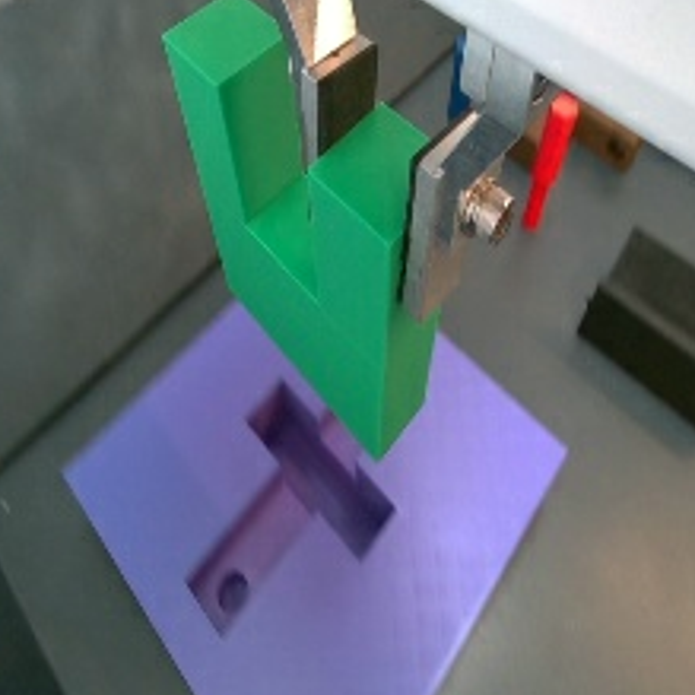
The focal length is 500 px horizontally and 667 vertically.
From the viewpoint of this photo, the spot at pixel (591, 461) is three hundred seventy-five millimetres away.
From the viewpoint of this photo, the purple board @ (445, 556) is two hundred ninety millimetres away.
From the viewpoint of this photo, the spot at pixel (607, 668) is three hundred thirteen millimetres away.
From the viewpoint of this photo, the spot at pixel (80, 261) is three hundred ninety-three millimetres away.
From the viewpoint of this photo, the spot at pixel (214, 55) is one hundred sixty-six millimetres away.
From the viewpoint of this photo, the spot at pixel (252, 690) is two hundred sixty millimetres away.
